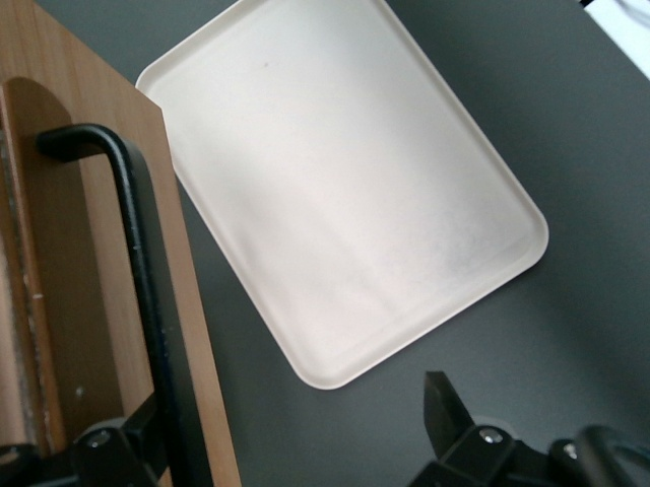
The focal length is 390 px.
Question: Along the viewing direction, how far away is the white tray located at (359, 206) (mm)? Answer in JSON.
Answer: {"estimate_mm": 387}

